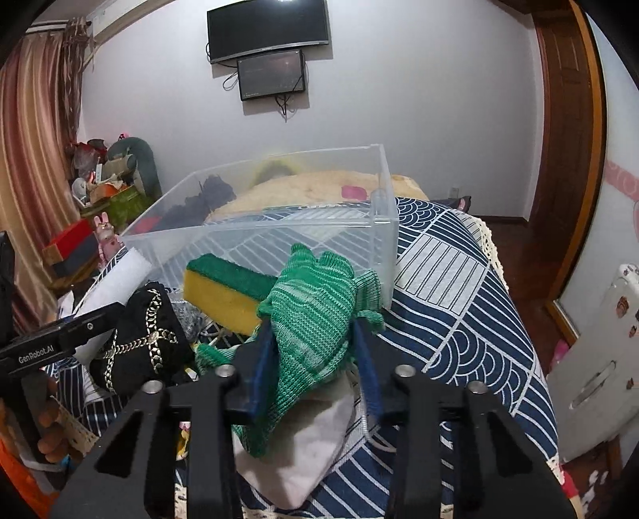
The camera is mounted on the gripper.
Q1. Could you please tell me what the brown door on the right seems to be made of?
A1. The door seems to be made of wood.

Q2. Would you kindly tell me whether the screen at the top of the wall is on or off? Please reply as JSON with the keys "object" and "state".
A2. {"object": "wall screen", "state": "off"}

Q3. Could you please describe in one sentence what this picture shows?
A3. A black gripper reaches over a table covered with a patterned cloth, where household items sit near a clear plastic container in a room with a wall-mounted screen.

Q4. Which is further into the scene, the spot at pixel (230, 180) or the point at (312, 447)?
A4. The spot at pixel (230, 180)

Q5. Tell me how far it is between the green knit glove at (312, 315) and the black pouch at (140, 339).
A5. 11.1 cm

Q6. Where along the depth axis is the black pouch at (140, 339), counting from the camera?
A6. 12.2 cm

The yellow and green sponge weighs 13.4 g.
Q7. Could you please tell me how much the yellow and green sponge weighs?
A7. The yellow and green sponge weighs 13.4 g.

